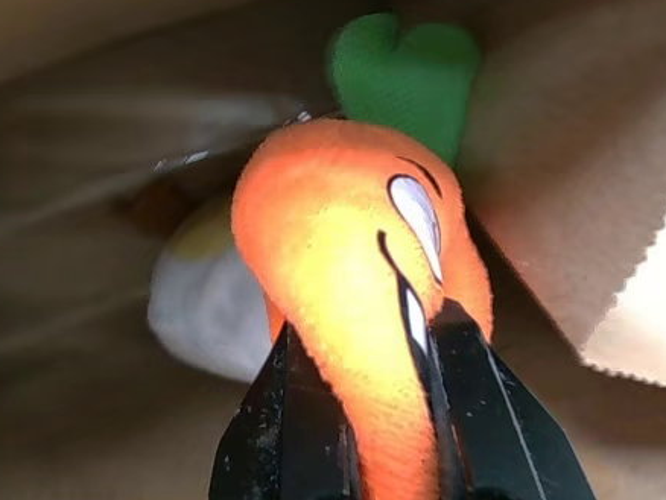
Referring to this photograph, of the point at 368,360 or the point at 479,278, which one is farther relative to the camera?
the point at 479,278

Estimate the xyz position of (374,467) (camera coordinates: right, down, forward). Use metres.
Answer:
(0.004, 0.023, 0.064)

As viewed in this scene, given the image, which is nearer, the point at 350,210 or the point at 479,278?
the point at 350,210

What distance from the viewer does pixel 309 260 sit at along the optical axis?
0.236ft

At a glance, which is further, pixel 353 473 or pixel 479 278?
pixel 479 278

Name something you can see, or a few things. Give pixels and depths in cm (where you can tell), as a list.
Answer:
- egg (207, 298)
- carrot (344, 262): 7.1 cm

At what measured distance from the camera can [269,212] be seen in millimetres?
78

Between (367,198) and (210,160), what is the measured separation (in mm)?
152

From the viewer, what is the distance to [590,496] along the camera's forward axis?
0.06m

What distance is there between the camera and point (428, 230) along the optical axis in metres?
0.08

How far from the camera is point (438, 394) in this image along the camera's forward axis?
6.7cm

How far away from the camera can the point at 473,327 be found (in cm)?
7.4

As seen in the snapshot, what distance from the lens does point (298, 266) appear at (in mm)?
72

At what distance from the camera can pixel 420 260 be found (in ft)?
0.24

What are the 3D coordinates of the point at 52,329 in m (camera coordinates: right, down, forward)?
(-0.102, 0.029, 0.216)

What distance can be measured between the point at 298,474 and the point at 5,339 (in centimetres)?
19.5

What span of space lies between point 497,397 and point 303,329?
0.02 m

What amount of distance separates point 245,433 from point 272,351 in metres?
0.01
